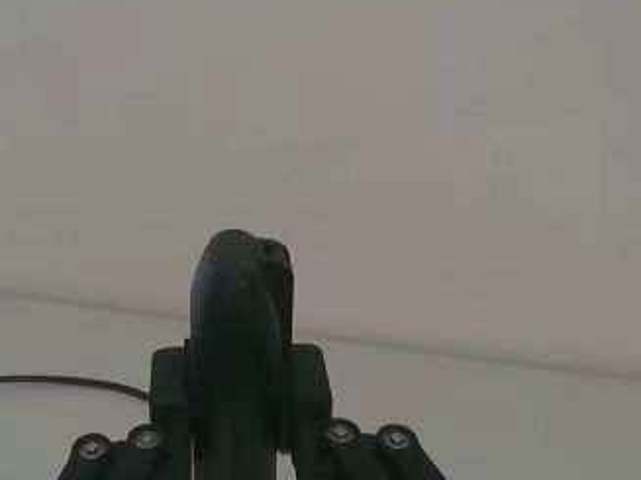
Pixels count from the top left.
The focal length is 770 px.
point (296, 210) range from camera ... 22.3 inches.
3D dist point (296, 210) to point (48, 48) ... 8.8 inches.
depth of point (130, 200) ... 23.5 inches.
point (48, 48) distance to camera ... 21.9 inches.
point (291, 30) z-depth ... 20.1 inches.
point (579, 234) camera range ... 20.7 inches.
lens-to-point (383, 157) distance ... 21.0 inches.
